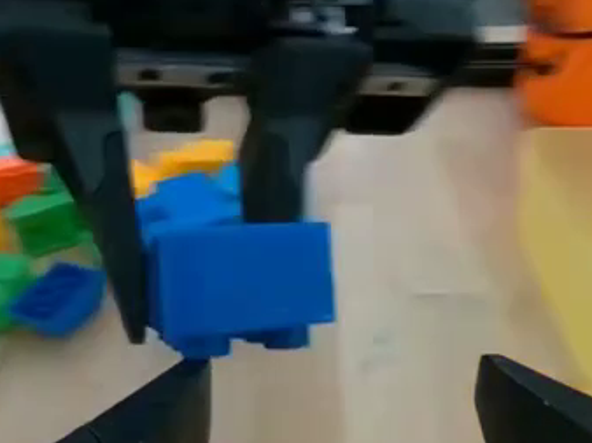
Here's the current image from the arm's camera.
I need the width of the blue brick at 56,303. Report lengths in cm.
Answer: 5
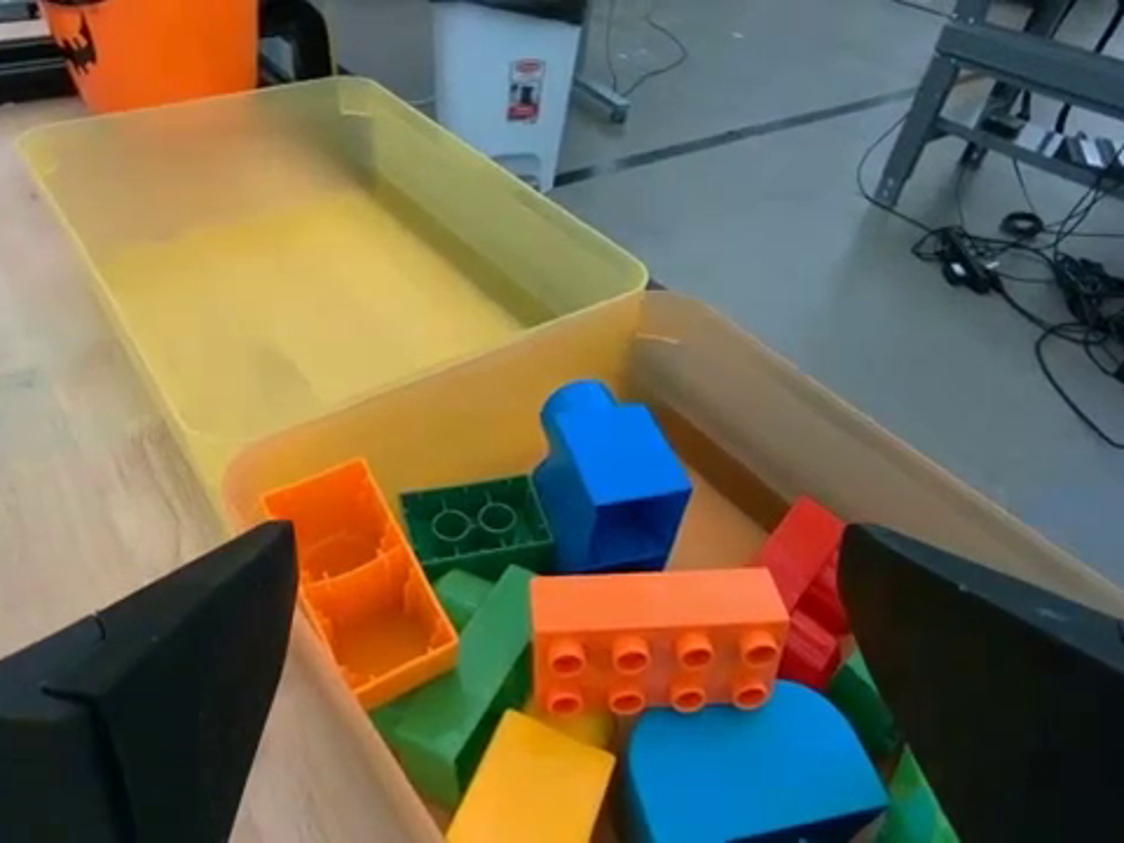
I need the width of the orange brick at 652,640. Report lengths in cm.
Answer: 3
